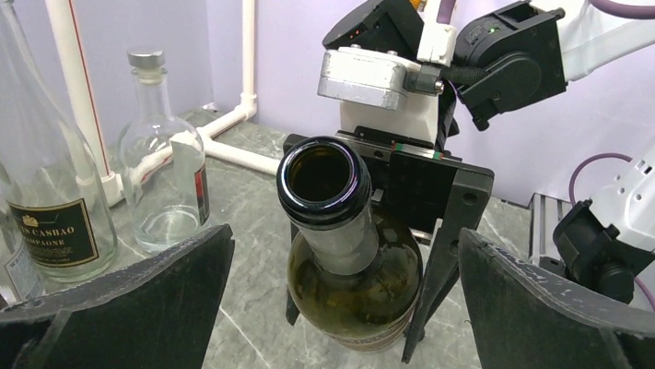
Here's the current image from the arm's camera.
Q: If this photo were rotated 180 degrees, which side would the silver cap at pixel column 145, row 57 be on, left or right?
A: right
Q: Which of the bottle at pixel column 354, row 258 or the silver cap at pixel column 145, row 57 leaves more empty space between itself and the bottom of the image?
A: the silver cap
Q: If the rule is 'grab the bottle at pixel column 354, row 258 unless it is farther from the camera than the silver cap at pixel column 145, row 57', should the bottle at pixel column 354, row 258 be grabbed?
A: yes
Q: Measuring in pixels up from the bottom edge of the photo, is the silver cap at pixel column 145, row 57 at a greater height than the bottle at pixel column 354, row 258?
A: yes
